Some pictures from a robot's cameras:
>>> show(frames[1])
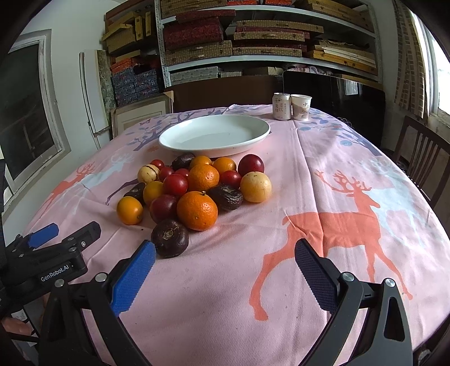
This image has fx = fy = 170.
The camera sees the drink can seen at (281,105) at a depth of 49.1 centimetres.
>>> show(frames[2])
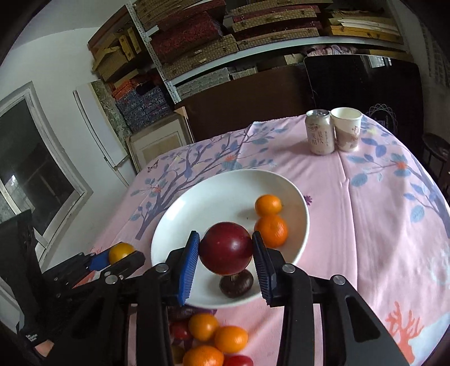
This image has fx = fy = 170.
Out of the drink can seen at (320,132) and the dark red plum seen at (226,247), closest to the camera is the dark red plum.
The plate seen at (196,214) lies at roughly 33.3 centimetres from the camera.
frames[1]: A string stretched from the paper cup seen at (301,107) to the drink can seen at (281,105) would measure 6.6 centimetres.
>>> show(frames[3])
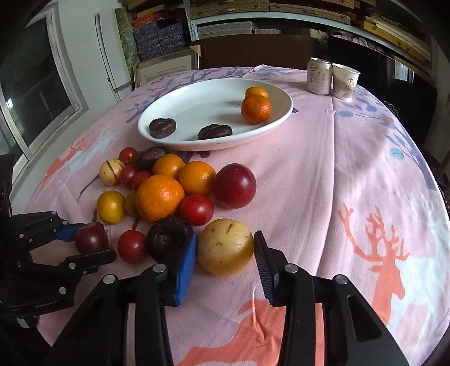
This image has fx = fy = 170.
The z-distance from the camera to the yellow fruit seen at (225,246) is 10.8 centimetres.
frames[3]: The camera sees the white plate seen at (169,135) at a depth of 24.3 centimetres.
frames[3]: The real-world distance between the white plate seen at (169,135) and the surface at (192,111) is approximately 9.4 centimetres.
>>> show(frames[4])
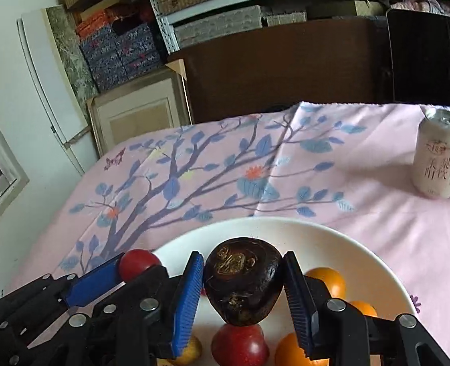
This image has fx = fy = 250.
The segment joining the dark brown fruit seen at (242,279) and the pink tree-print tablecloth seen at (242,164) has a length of 26.9 centimetres.
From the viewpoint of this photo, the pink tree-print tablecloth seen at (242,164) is 36.3 centimetres away.
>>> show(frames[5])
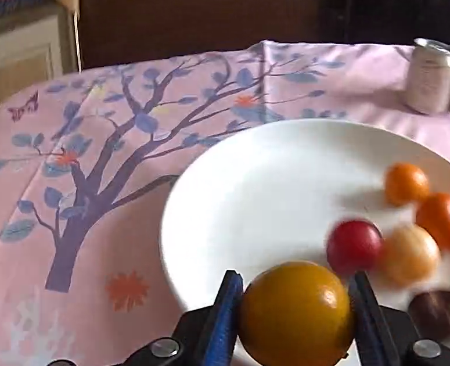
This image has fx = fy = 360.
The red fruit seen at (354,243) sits 21.3 centimetres from the camera.
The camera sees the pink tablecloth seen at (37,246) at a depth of 28.5 centimetres.
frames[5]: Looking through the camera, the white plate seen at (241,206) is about 29.1 centimetres away.
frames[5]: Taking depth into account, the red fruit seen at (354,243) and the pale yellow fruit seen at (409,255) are 3.9 centimetres apart.
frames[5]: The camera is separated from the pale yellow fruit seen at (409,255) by 20.5 centimetres.
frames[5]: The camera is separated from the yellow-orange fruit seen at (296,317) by 9.6 centimetres.
